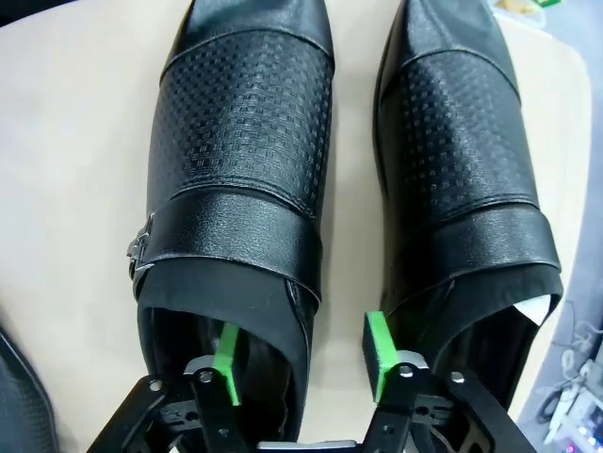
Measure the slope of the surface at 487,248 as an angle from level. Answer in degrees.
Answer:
53
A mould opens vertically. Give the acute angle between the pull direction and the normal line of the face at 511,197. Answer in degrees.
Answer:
38
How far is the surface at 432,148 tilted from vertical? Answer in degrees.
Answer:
39
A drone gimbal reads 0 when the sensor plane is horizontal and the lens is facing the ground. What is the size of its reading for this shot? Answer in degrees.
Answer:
14
